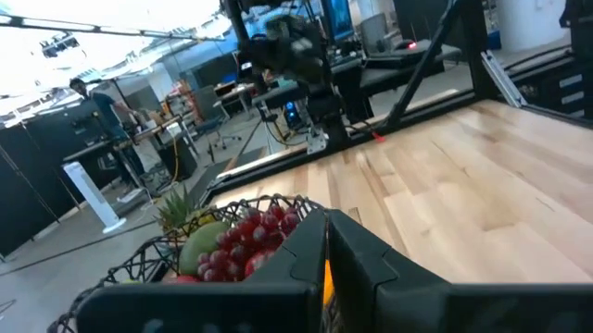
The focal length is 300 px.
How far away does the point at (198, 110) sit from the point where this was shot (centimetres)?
414.5 cm
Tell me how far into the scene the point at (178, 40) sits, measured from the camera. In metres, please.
4.297 m
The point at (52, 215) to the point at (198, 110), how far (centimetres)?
227.8 cm
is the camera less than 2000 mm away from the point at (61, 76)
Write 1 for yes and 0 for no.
0
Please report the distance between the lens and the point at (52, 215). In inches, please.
149.1 in
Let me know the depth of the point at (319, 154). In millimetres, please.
589 mm
